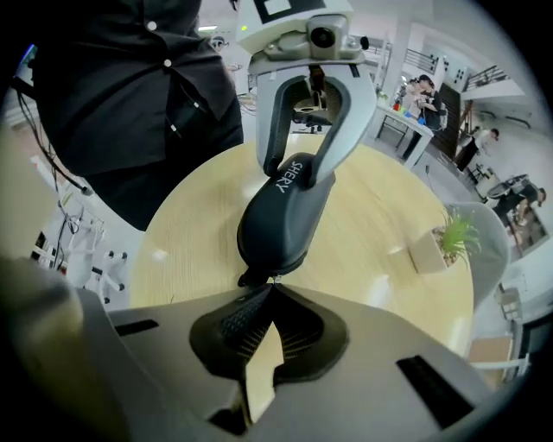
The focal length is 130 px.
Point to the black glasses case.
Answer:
[282,216]

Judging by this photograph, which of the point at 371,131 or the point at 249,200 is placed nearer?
the point at 249,200

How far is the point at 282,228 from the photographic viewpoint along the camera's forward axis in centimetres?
9.3

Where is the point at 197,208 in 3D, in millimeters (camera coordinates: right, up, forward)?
(-113, 17, 172)

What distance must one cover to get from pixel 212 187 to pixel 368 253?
0.240 m

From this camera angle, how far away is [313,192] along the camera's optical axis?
0.118m

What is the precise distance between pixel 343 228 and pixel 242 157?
22.4 centimetres

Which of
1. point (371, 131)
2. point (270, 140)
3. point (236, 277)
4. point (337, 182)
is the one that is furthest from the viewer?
point (371, 131)

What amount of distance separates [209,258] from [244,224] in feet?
0.211

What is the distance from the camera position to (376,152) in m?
0.270

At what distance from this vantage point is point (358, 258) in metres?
0.130

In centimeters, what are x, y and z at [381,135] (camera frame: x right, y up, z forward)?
(222.5, 176.5, 199.9)

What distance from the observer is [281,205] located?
0.331 feet

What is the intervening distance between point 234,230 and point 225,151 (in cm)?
21.0

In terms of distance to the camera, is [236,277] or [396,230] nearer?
[236,277]

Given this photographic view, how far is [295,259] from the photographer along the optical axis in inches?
3.96

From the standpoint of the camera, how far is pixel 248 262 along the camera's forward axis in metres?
0.112

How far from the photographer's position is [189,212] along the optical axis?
0.552 feet
